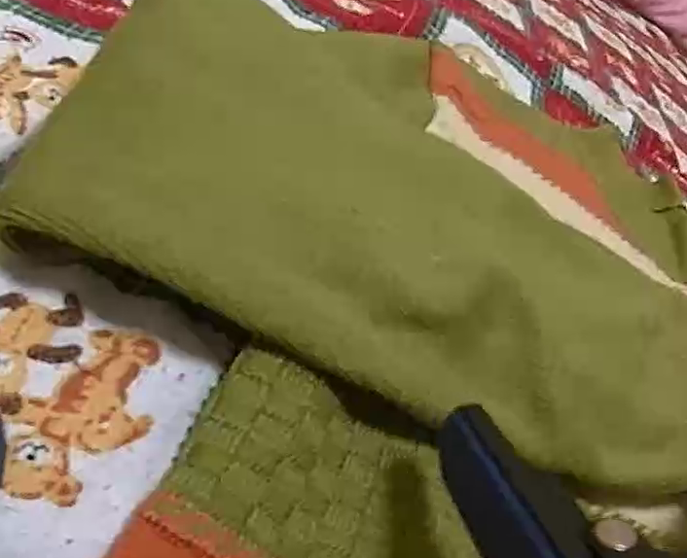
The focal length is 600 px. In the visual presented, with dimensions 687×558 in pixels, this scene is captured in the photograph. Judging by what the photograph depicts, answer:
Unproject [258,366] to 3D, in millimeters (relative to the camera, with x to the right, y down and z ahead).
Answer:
(-17, 18, 119)

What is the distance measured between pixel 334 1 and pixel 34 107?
0.19m

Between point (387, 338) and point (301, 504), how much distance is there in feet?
0.15

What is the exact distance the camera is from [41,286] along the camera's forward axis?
4.96 inches

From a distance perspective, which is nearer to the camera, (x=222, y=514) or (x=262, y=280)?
(x=222, y=514)

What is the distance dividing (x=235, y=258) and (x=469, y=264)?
0.07m

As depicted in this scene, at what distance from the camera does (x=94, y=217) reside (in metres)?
0.12

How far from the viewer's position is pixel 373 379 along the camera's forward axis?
0.13 m

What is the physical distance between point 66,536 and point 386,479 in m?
0.07

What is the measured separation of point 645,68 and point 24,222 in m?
0.76

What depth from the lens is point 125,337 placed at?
12.8 cm

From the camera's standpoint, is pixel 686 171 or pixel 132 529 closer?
pixel 132 529

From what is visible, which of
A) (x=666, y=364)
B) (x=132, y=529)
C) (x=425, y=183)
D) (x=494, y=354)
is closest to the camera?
(x=132, y=529)

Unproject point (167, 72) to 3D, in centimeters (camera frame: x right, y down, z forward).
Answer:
(-4.7, -5.7, 15.2)

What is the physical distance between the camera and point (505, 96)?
0.31m

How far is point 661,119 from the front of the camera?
0.53 m

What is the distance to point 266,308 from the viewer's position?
12.5 cm

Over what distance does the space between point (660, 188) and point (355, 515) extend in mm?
326

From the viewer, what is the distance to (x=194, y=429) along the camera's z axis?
11.0 cm

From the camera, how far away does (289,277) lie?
13.4 centimetres

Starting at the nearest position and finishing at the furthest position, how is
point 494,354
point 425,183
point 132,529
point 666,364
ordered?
point 132,529 → point 494,354 → point 425,183 → point 666,364

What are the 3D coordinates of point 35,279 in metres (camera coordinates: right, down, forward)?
(-0.072, 0.001, 0.127)
